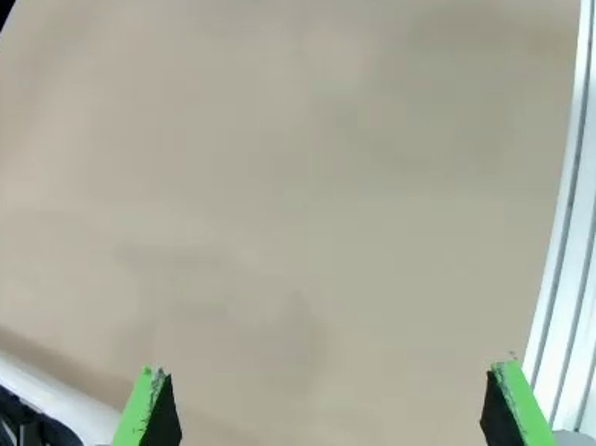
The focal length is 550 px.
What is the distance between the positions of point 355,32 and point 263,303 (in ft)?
0.802

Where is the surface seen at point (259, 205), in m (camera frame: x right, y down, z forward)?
(-0.032, -0.014, 0.448)

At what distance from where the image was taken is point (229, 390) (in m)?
0.420

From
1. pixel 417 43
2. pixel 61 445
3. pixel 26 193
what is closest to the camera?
pixel 61 445

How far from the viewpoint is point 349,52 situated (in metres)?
0.462

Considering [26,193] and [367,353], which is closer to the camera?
[367,353]

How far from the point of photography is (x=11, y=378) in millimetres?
344

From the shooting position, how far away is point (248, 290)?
0.434 metres

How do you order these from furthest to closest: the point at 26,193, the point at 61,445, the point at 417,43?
the point at 26,193, the point at 417,43, the point at 61,445

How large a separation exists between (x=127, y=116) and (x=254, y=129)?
0.412ft

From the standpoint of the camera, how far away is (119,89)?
1.638 ft

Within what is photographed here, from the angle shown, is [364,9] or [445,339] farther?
[364,9]

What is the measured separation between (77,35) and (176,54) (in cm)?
12.7

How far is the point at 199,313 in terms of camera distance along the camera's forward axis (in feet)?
1.436

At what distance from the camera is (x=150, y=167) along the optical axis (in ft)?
1.556

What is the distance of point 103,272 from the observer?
462 mm

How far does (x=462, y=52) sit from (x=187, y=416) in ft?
1.241

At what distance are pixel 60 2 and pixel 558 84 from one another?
51.4 cm

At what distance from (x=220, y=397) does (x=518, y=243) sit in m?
0.262

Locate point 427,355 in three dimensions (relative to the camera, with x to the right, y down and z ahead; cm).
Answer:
(9.6, 9.9, 39.8)

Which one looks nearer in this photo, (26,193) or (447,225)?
(447,225)

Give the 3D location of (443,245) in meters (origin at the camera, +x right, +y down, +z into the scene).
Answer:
(0.111, 0.017, 0.413)

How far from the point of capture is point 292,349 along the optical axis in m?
0.418
